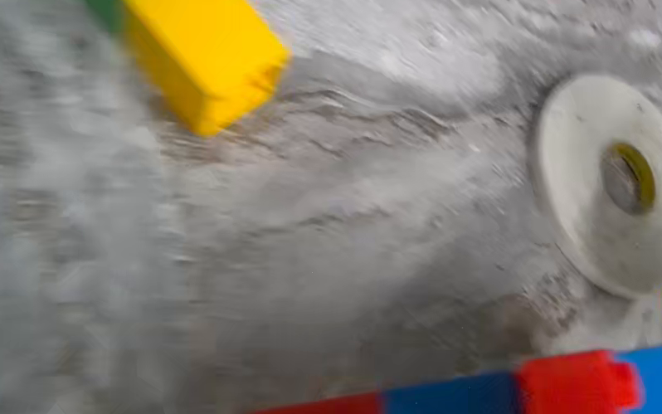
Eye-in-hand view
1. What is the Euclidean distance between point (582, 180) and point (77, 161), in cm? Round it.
around 21 cm
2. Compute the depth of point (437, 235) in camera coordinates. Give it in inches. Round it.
around 9 in
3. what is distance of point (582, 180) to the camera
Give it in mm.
around 260 mm
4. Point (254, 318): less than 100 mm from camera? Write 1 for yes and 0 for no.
0
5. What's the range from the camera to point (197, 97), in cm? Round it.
around 20 cm
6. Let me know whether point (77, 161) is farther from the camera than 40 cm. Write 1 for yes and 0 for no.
0
